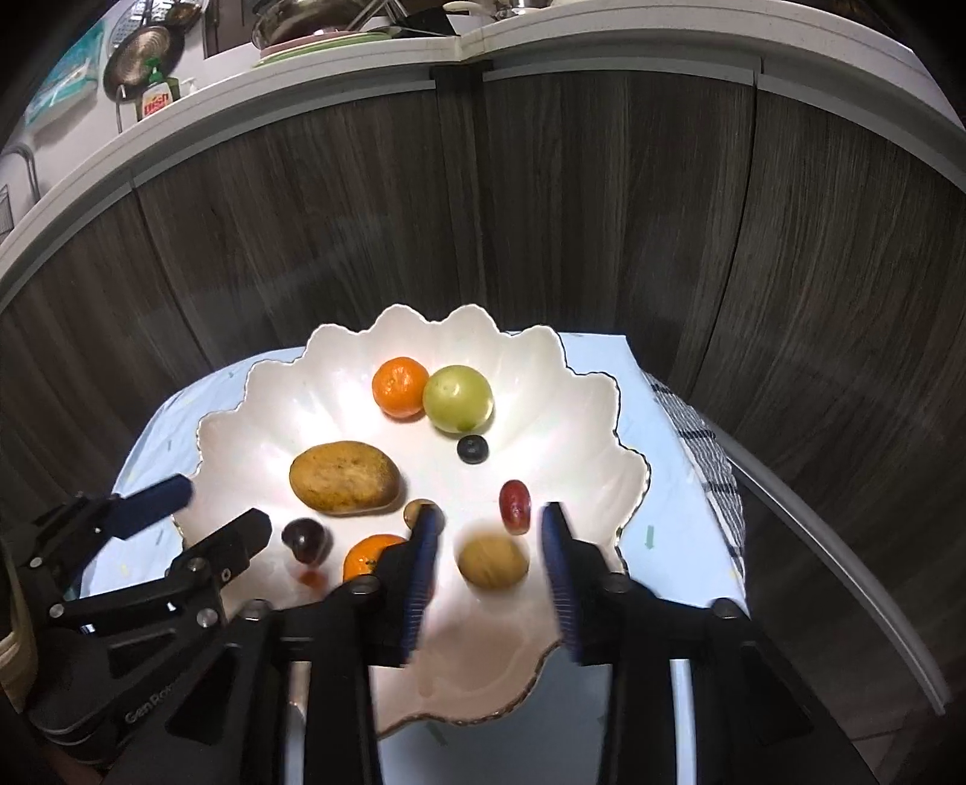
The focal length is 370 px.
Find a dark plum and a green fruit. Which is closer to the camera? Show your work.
Dark plum: pixel (307, 539), depth ≈ 19.7 cm
Green fruit: pixel (457, 399), depth ≈ 24.4 cm
Comparison: 19.7 < 24.4
Answer: dark plum
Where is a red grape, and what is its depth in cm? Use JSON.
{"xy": [515, 508], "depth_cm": 21.2}
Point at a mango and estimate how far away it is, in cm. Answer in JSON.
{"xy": [345, 477], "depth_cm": 21.3}
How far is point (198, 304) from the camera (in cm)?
35.0
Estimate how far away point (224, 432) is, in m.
0.223
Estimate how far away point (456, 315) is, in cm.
27.7
